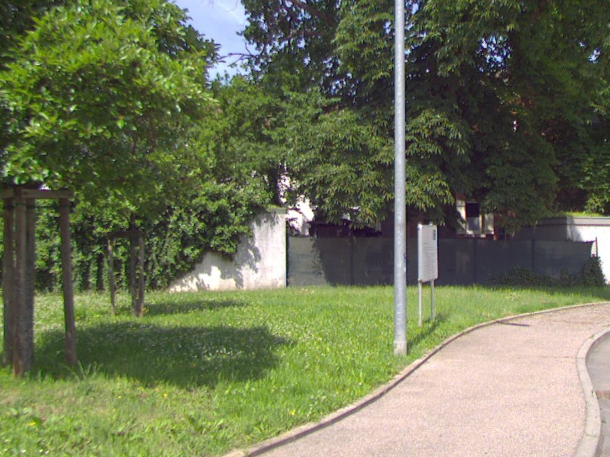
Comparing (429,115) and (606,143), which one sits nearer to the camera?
(429,115)

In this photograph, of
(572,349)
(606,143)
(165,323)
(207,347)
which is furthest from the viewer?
(606,143)

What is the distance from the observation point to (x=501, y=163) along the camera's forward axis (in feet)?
63.1

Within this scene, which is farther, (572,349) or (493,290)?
(493,290)

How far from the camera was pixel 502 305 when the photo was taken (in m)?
13.7

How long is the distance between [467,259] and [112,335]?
13.8 meters

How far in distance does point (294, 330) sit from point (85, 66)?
536cm

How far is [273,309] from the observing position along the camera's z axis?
12.4 metres

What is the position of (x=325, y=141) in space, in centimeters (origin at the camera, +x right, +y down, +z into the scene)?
(58, -223, 1765)

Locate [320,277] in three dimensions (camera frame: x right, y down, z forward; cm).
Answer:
(49, 139, 1938)

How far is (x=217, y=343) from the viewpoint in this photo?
7.93 metres

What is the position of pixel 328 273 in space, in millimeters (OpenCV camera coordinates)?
(738, 1270, 19389)

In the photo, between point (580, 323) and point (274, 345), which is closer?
point (274, 345)

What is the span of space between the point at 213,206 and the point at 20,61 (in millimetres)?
13278

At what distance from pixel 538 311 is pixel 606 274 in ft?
26.3

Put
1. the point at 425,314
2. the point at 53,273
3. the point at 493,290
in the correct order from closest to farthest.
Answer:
1. the point at 425,314
2. the point at 493,290
3. the point at 53,273

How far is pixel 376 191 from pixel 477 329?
7.01 meters

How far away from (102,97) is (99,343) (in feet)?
11.3

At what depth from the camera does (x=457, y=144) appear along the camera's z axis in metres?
17.1

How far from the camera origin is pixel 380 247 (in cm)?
1962

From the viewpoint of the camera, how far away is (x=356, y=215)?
58.2 ft

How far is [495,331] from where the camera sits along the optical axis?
1099cm

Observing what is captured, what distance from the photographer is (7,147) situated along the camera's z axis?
5217mm
